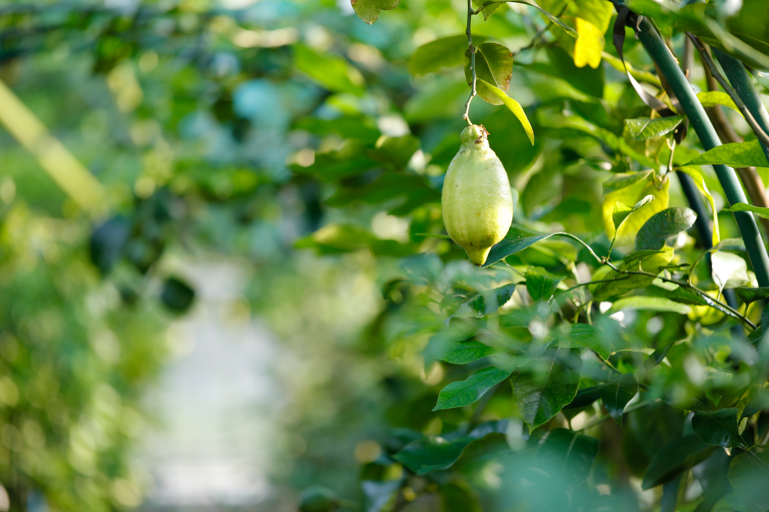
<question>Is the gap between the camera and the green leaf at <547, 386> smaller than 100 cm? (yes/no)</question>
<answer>yes</answer>
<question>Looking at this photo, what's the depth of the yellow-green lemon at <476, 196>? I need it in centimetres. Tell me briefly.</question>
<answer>The estimated depth of the yellow-green lemon at <476, 196> from the camera is 51.6 cm.</answer>
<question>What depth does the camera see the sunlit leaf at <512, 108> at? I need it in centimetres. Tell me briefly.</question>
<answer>The z-distance from the camera to the sunlit leaf at <512, 108> is 51.9 cm.</answer>
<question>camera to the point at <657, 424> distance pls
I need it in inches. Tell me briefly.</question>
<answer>The camera sees the point at <657, 424> at a depth of 28.5 in.</answer>
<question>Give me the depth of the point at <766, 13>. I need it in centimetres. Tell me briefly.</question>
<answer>The camera sees the point at <766, 13> at a depth of 47.7 cm.</answer>
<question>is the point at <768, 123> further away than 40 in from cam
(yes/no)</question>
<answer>no</answer>
